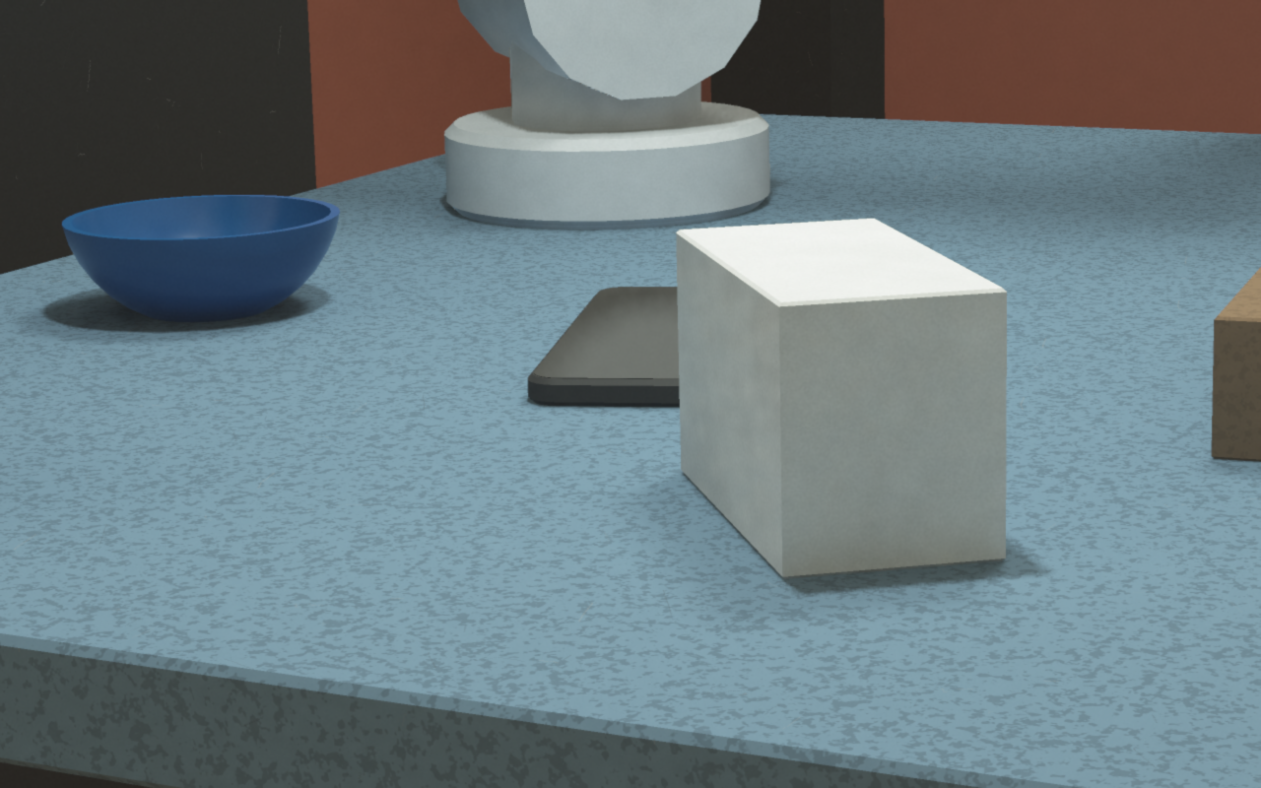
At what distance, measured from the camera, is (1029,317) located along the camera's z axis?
0.953m

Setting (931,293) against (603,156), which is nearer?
(931,293)

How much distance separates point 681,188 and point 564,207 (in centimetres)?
4.6

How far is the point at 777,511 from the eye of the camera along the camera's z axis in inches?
26.28

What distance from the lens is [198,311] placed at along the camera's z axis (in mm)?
969

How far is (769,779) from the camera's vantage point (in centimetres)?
56.1

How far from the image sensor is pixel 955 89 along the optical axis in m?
4.070

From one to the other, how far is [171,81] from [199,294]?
0.542 meters

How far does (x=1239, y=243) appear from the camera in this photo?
3.529 feet

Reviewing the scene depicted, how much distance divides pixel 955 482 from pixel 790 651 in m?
0.076

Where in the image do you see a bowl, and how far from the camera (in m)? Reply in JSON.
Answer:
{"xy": [202, 263], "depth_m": 0.951}

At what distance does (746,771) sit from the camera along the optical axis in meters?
0.563

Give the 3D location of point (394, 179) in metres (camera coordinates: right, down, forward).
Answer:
(-0.102, -0.093, 1.280)

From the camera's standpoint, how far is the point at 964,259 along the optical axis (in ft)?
3.471

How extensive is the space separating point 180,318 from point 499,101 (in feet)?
8.925

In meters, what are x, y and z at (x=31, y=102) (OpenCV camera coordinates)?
(-0.280, -0.136, 1.381)

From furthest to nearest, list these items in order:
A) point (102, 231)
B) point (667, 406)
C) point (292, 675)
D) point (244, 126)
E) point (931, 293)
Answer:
point (244, 126) → point (102, 231) → point (667, 406) → point (931, 293) → point (292, 675)

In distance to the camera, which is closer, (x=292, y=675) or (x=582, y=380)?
(x=292, y=675)
